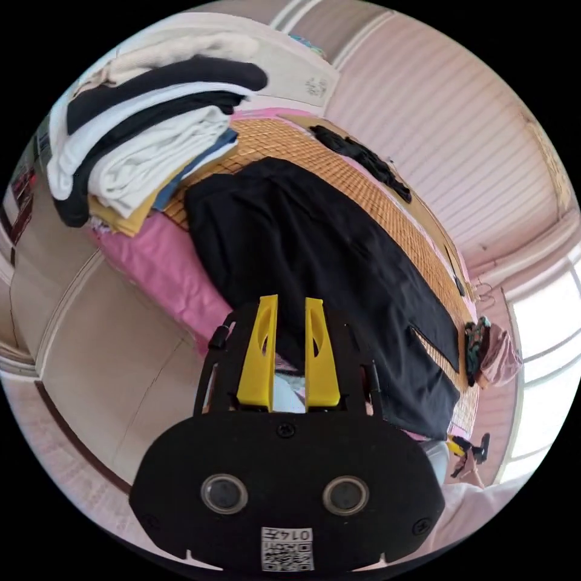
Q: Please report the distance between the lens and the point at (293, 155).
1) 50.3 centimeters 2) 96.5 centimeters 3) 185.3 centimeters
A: 1
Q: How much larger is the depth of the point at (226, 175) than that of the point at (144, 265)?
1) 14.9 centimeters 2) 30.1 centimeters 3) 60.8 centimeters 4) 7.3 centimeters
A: 4
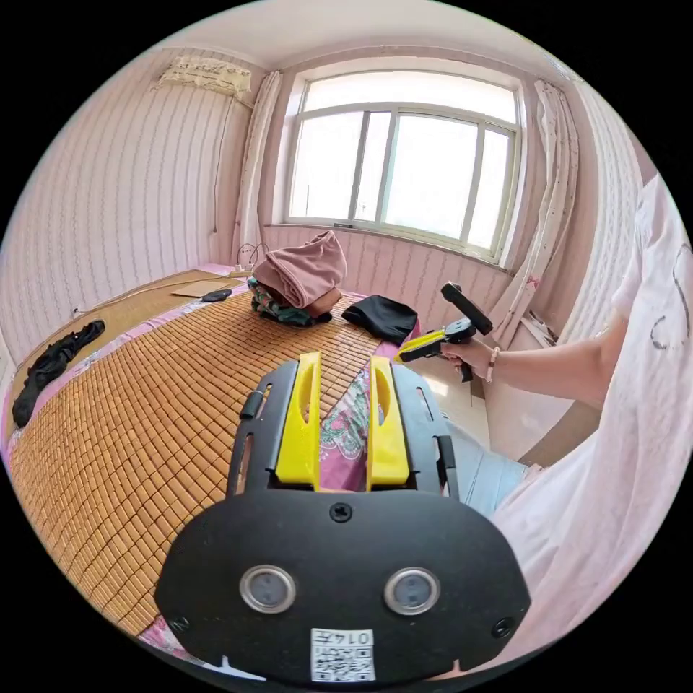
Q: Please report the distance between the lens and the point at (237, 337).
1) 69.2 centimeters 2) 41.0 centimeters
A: 1
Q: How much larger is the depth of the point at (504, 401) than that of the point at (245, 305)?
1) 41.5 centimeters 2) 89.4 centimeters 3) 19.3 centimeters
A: 3
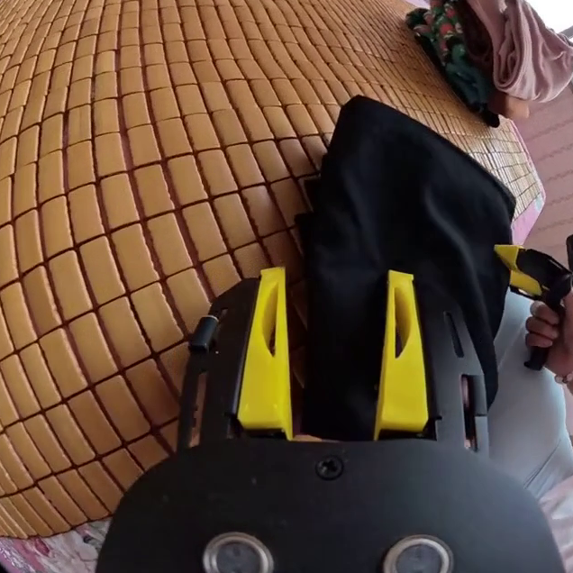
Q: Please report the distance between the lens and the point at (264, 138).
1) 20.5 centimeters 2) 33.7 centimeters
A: 1
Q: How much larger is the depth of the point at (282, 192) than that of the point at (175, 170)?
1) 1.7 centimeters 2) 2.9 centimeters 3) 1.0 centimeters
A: 2
